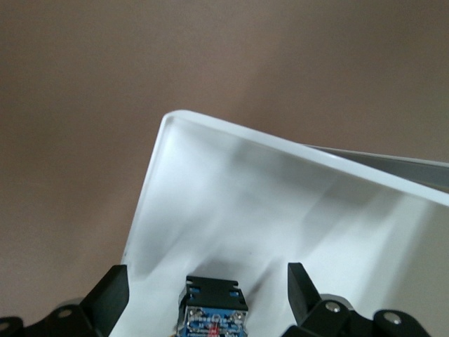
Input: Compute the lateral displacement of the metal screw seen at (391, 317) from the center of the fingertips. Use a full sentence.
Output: Taken left-right from the claw, the metal screw seen at (391, 317) is located 0.068 meters to the right.
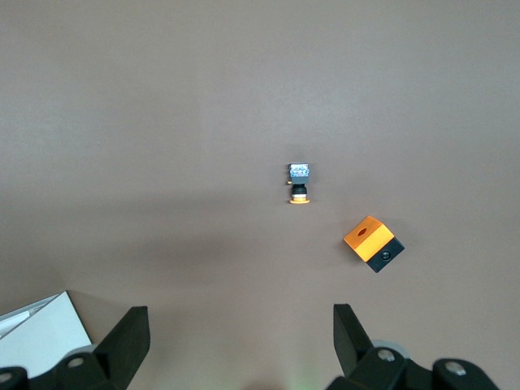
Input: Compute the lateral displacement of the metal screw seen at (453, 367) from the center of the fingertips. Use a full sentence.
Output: Taken left-right from the claw, the metal screw seen at (453, 367) is located 0.068 meters to the right.
